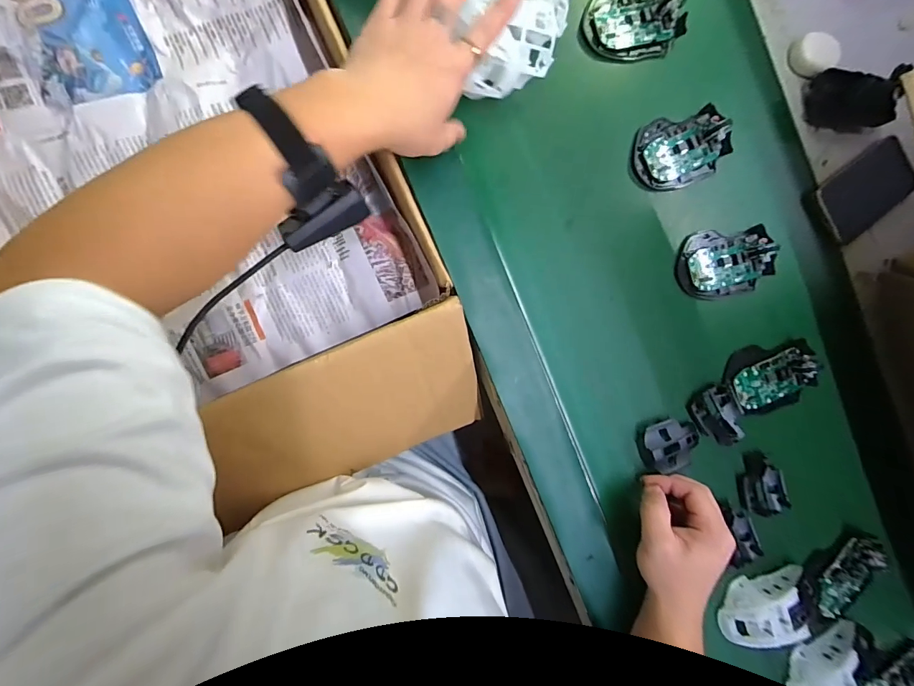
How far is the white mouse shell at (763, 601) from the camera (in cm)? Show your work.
Edges: (716, 615), (806, 615)
Physical span ≈ 9.4 cm
Apparent span = 806 - 716 = 90 px
Focal length ≈ 410 px
Depth = focal length × physical span / apparent span = 410 × 9.4 / 90 = 42.8 cm
